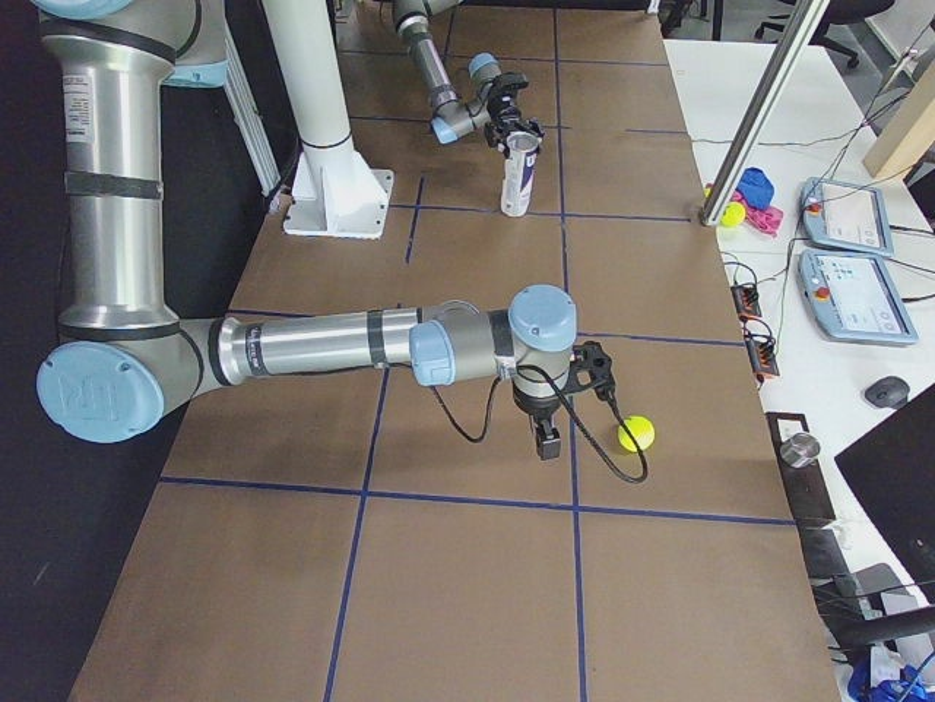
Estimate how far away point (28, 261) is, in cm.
77.9
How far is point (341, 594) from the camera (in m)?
0.92
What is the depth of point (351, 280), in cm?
132.3
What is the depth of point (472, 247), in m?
1.40
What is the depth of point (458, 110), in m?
1.49
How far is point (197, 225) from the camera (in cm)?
127.3
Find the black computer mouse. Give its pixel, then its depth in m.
(888, 391), 1.244 m
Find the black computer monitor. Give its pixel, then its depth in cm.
(891, 470), 88.2 cm
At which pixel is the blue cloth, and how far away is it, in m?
(757, 189), 1.648 m
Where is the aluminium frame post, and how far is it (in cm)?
(804, 25), 101.9 cm
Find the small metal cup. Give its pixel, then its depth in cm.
(802, 449), 108.4 cm
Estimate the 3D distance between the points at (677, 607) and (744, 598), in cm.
11.8
